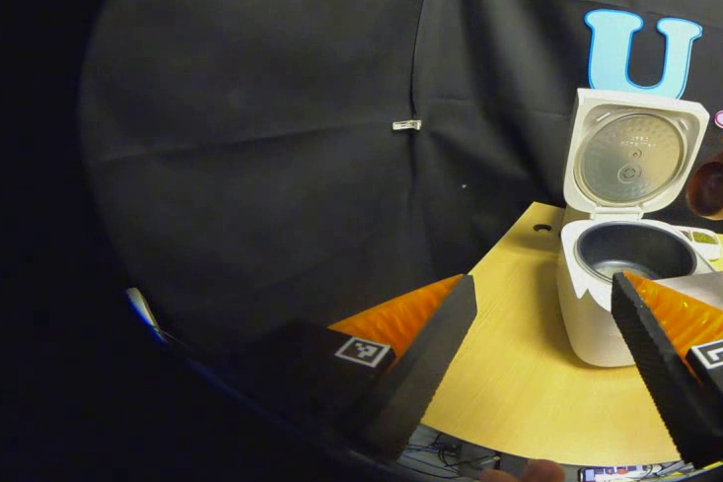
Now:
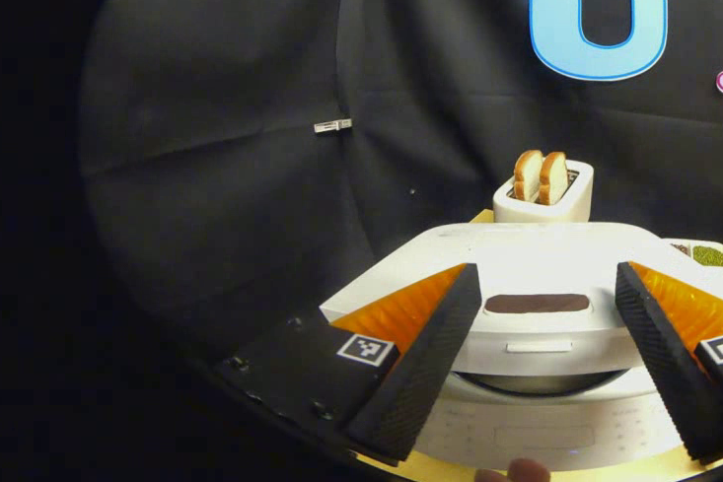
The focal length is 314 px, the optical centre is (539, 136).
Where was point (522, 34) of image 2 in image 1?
[580, 70]
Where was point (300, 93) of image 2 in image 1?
[380, 93]
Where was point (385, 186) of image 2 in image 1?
[440, 180]
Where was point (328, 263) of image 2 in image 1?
[381, 250]
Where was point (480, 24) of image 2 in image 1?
[549, 56]
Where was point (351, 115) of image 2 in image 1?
[421, 117]
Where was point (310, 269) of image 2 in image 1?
[363, 256]
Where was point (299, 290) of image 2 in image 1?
[352, 272]
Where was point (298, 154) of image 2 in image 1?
[373, 147]
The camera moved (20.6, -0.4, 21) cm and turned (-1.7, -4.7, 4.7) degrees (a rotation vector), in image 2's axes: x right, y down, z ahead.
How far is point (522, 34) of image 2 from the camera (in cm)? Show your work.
In image 1: (580, 70)
Lens distortion: too large to triangulate
Estimated depth: about 62.2 cm
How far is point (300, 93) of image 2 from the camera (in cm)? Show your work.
In image 1: (380, 93)
Lens distortion: too large to triangulate
Estimated depth: about 60.3 cm
